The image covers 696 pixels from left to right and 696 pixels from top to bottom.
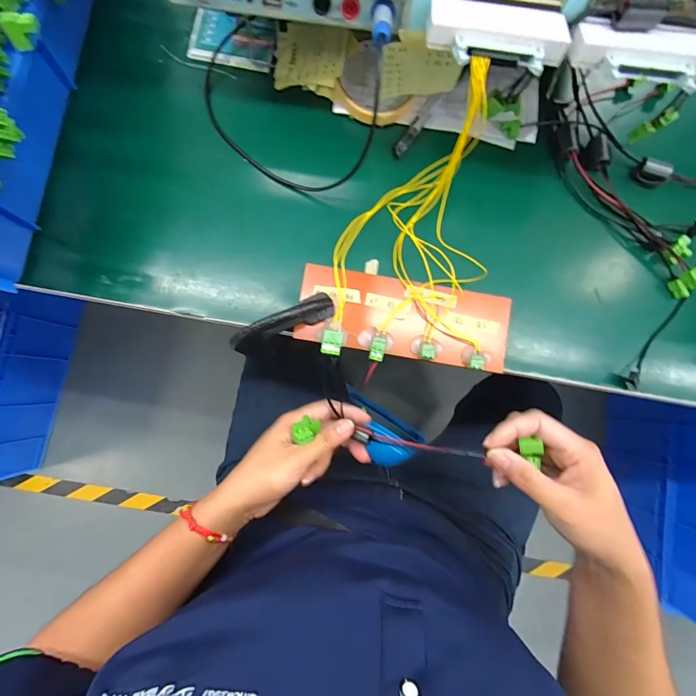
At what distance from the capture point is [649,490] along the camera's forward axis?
0.888m

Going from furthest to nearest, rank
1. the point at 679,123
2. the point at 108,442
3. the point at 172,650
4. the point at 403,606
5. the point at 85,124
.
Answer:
the point at 108,442, the point at 679,123, the point at 85,124, the point at 403,606, the point at 172,650

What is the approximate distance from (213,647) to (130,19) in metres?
0.551

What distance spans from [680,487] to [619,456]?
14.6cm

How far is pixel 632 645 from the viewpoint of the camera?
0.279 metres

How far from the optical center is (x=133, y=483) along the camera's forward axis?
100.7cm

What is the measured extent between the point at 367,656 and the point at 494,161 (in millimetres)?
470

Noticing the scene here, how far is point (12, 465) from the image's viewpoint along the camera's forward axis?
908mm

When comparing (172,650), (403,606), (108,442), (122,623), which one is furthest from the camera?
(108,442)

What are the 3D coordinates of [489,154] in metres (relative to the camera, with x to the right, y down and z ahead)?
(0.161, -0.221, 0.404)

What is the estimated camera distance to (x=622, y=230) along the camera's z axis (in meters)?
0.368

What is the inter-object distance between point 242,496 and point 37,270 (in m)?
0.295

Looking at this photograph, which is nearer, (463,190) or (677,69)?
(677,69)

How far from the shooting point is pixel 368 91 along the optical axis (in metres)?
0.358

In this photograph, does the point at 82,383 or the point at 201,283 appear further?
the point at 82,383

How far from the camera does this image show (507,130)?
0.362 metres

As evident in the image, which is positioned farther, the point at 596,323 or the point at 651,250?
the point at 596,323

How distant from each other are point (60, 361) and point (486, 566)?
3.796 feet

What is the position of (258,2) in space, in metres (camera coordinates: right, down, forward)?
(-0.069, -0.267, 0.273)

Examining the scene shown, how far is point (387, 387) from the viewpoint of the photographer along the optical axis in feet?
3.497

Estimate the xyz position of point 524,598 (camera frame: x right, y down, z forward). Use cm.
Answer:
(26.7, 37.8, 53.3)

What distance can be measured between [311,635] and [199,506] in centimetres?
16.0

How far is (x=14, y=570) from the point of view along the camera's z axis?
1.064m
